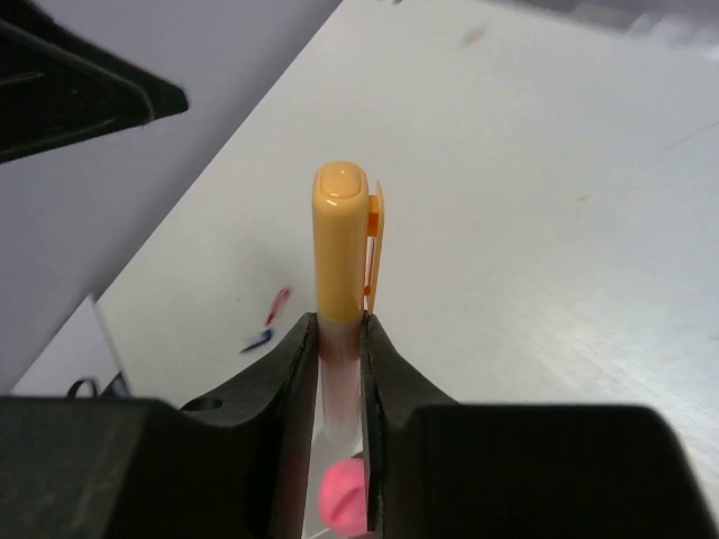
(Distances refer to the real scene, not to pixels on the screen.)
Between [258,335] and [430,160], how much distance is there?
28.8 centimetres

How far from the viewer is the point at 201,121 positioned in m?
0.700

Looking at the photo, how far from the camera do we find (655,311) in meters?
0.342

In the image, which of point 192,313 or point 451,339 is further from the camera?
point 192,313

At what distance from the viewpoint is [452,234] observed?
453 millimetres

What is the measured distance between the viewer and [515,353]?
0.383 m

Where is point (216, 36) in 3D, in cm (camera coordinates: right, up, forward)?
(-21.1, 35.3, 64.2)

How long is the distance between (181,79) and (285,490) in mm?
705

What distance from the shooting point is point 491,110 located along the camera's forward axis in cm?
48.2

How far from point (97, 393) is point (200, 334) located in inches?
8.05

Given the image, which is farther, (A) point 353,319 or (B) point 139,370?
(B) point 139,370

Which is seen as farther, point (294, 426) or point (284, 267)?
point (284, 267)

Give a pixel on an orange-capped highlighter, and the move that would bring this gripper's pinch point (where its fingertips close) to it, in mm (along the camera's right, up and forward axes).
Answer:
(339, 236), offset (1, 26, -42)

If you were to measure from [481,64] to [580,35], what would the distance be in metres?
0.104

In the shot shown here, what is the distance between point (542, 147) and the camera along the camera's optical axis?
0.437 metres

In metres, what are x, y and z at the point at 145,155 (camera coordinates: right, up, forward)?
(-0.332, 0.187, 0.677)

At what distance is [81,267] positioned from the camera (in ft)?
2.353

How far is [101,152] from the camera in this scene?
0.638 meters
